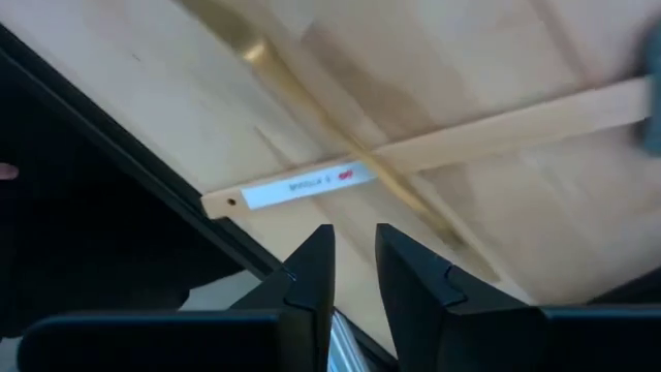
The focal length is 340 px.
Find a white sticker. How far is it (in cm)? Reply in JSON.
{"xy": [347, 175], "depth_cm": 17.1}
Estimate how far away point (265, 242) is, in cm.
19.5
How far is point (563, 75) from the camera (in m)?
0.14
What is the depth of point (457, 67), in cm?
14.6
